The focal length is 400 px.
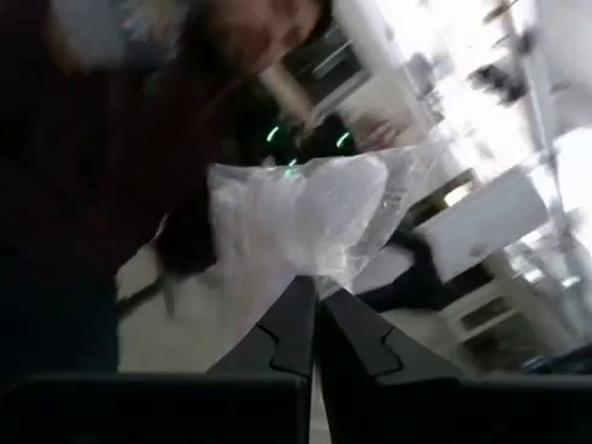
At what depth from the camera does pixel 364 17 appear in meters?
4.912

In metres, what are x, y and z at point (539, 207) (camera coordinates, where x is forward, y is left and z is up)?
(3.990, -2.359, 0.137)

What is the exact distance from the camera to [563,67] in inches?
123.04

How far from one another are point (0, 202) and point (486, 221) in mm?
4202

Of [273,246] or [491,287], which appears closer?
[273,246]

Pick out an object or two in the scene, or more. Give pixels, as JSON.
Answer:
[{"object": "packet", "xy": [300, 216]}]

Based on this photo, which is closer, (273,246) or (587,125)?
(273,246)

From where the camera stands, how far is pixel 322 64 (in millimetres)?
5302

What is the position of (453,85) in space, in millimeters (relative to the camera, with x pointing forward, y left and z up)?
(4768, -1832, 1594)

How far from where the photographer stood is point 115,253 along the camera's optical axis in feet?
2.217

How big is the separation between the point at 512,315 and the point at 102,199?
511.3 centimetres

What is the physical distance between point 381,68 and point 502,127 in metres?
1.589

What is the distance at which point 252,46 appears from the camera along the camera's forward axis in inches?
26.50

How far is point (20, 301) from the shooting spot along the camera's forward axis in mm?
619

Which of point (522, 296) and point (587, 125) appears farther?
point (522, 296)

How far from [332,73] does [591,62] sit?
299.8cm

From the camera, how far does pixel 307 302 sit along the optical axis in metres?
0.086

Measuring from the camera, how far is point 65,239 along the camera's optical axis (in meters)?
0.615
